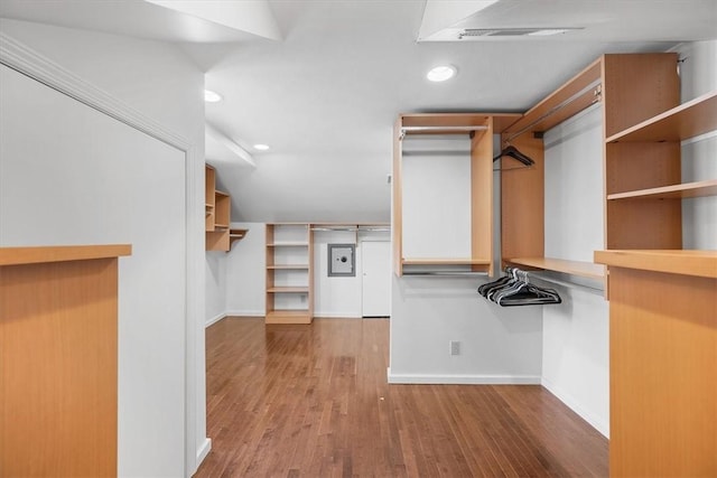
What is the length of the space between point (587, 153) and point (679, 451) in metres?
2.32

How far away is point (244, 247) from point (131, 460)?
181 inches

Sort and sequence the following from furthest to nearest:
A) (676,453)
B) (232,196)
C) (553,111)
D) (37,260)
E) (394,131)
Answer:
(232,196), (394,131), (553,111), (676,453), (37,260)

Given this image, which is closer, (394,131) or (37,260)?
(37,260)

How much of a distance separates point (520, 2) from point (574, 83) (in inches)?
47.5

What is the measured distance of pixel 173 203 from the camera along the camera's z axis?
5.63ft

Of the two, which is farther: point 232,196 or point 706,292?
point 232,196

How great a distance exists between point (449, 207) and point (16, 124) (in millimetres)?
2898

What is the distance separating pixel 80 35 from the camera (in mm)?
1139

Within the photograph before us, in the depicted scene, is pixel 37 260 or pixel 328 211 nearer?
pixel 37 260

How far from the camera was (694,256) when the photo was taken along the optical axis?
1.85ft

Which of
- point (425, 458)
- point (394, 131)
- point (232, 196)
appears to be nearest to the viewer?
point (425, 458)

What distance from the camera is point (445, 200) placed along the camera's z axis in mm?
3123

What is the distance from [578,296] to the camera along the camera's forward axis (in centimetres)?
248

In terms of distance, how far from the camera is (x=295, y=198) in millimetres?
5117

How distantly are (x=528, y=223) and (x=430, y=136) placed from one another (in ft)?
3.99

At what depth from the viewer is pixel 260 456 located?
2.01m

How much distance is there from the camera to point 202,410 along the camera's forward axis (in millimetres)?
2010

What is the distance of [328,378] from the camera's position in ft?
10.3

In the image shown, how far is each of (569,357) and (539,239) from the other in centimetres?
102

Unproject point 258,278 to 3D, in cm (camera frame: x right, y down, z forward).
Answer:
(-181, 71, 577)

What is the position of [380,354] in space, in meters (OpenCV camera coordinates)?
(0.26, 1.40, 3.87)

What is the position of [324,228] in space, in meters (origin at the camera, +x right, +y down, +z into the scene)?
(-0.60, -0.18, 5.58)
